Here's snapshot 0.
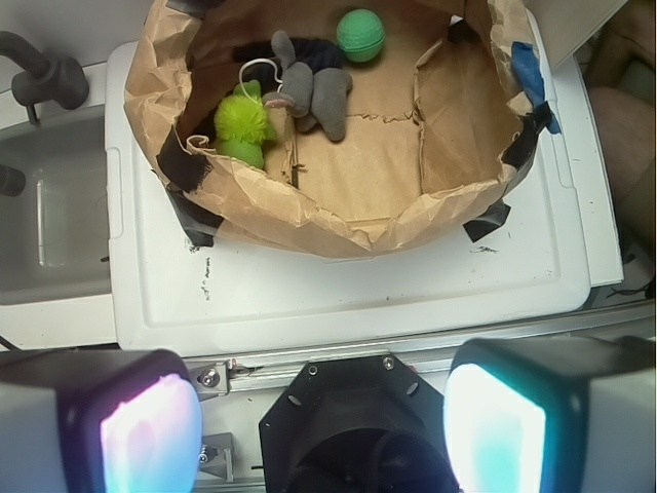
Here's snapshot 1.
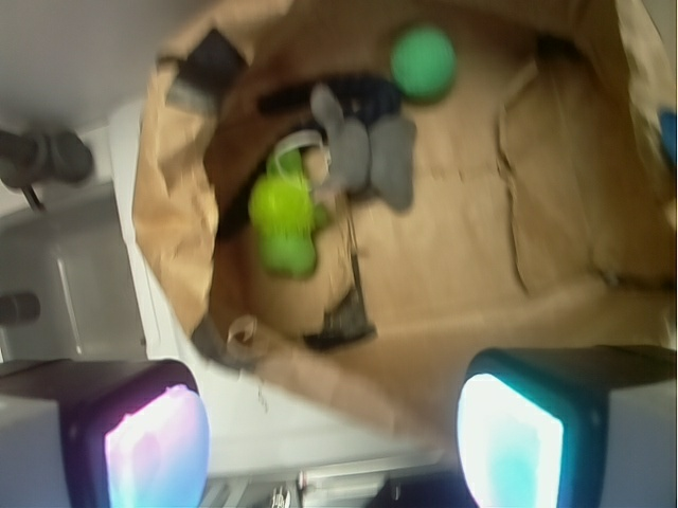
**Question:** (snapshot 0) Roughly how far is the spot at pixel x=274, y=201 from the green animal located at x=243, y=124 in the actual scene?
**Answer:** 0.111m.

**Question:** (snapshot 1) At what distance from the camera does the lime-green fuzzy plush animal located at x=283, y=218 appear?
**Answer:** 0.200m.

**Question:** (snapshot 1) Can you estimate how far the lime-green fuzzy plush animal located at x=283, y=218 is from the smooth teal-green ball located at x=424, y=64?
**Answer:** 0.130m.

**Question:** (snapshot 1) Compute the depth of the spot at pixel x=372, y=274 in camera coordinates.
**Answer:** 0.232m.

